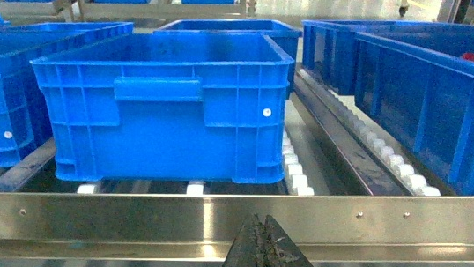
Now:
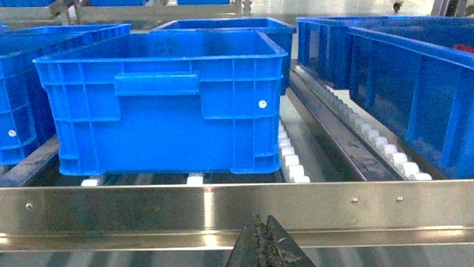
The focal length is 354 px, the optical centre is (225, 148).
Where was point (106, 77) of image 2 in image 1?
[105, 80]
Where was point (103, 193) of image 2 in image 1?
[99, 201]
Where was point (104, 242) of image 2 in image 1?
[100, 250]
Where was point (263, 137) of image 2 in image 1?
[267, 146]
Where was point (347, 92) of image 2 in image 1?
[352, 98]
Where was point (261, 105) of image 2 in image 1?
[265, 113]
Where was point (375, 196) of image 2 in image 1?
[382, 211]
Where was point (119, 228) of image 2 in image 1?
[115, 237]
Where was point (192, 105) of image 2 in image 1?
[194, 111]
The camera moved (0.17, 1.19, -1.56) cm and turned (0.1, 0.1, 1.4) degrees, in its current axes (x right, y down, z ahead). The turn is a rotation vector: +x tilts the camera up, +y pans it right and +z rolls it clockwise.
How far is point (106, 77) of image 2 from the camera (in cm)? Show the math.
Match in image 1: (105, 80)
Lens distortion: small
Corrected for the turn = (105, 80) rotated by (-0.1, -0.1, -1.4) degrees = (103, 84)
Shift in y = 84 - 77 = 7 px, too small to triangulate
Depth ≈ 43.5 cm
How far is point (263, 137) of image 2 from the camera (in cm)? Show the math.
Match in image 1: (267, 146)
Lens distortion: small
Corrected for the turn = (267, 146) rotated by (-0.1, -0.1, -1.4) degrees = (266, 146)
Shift in y = 146 - 137 = 9 px, too small to triangulate
Depth ≈ 47.2 cm
